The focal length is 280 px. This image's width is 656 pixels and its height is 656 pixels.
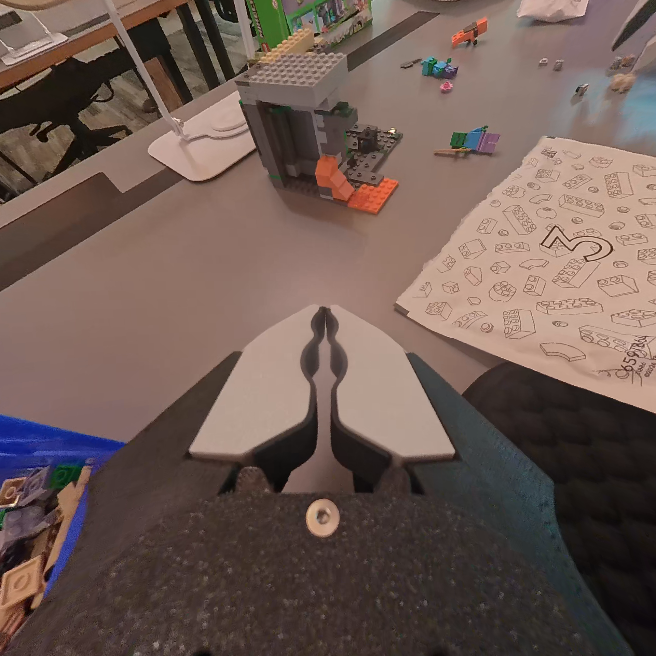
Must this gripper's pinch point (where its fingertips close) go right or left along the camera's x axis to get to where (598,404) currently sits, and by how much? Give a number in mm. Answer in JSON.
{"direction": "right", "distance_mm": 140}

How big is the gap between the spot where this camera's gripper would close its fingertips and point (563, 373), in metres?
0.132

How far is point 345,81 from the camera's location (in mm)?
408

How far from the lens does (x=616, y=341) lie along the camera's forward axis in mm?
140

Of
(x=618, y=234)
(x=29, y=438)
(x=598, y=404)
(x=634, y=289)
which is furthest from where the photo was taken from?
(x=618, y=234)

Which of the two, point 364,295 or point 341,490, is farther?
point 364,295

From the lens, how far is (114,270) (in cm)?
28.5

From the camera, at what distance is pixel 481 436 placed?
0.224 ft

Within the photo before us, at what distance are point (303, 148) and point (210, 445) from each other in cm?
29.9

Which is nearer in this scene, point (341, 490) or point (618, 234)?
point (341, 490)

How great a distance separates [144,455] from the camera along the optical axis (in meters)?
0.062

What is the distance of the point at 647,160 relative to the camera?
22.1 centimetres

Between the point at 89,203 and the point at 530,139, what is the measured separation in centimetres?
52.2

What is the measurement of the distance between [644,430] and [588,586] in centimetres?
7.6

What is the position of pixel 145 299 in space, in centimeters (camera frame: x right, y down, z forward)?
(-17.1, -2.7, 25.9)

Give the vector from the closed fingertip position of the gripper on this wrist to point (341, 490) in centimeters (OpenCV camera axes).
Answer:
(0.9, 10.3, 1.5)

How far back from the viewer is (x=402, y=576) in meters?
0.043

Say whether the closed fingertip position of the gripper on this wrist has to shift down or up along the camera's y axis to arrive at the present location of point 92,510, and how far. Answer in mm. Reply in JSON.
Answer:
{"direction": "down", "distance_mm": 44}

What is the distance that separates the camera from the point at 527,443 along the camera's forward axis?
0.456 feet

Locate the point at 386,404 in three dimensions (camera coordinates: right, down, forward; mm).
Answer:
(16, 21, 76)

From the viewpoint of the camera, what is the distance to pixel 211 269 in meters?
0.264

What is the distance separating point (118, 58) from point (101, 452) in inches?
69.23

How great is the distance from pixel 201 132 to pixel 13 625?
49.1 centimetres

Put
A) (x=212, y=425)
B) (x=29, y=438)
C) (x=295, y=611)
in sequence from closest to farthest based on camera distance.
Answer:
(x=295, y=611), (x=212, y=425), (x=29, y=438)

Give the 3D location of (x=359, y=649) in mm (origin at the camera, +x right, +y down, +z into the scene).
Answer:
(4, 42, 36)

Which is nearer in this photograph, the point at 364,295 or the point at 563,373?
the point at 563,373

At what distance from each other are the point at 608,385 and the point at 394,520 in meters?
0.154
